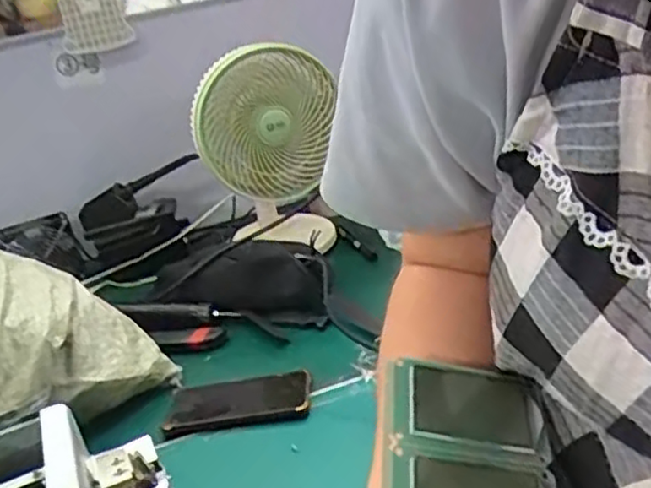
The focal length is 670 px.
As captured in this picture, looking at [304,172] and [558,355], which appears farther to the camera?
[304,172]

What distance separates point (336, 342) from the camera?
2.860ft

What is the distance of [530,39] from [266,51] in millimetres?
777

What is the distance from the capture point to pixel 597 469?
12.36 inches

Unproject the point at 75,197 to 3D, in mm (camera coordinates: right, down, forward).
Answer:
(-533, -98, 1433)

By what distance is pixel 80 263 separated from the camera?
46.30 inches

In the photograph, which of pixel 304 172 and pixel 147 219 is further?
pixel 147 219

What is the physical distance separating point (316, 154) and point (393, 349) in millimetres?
665

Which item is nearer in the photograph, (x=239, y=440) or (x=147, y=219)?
(x=239, y=440)

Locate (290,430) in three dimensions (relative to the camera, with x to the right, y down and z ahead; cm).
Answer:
(-3.7, 19.9, 71.9)

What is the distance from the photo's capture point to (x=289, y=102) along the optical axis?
0.980m

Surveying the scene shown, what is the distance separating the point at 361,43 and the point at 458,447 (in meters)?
0.192

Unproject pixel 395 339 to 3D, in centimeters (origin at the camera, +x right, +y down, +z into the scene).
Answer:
(4.1, 5.6, 39.5)

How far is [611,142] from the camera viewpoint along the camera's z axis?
22.9 cm

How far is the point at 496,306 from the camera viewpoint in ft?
1.028

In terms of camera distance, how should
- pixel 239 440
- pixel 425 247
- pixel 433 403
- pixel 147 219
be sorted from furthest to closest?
pixel 147 219, pixel 239 440, pixel 425 247, pixel 433 403

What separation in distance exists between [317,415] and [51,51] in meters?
0.811

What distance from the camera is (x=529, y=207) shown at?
0.274 m

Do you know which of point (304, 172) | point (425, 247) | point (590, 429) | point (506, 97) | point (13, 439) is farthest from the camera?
point (304, 172)

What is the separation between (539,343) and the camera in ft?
0.933

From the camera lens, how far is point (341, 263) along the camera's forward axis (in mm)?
1106

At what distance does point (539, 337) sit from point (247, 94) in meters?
0.799

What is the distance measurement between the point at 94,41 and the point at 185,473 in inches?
28.50
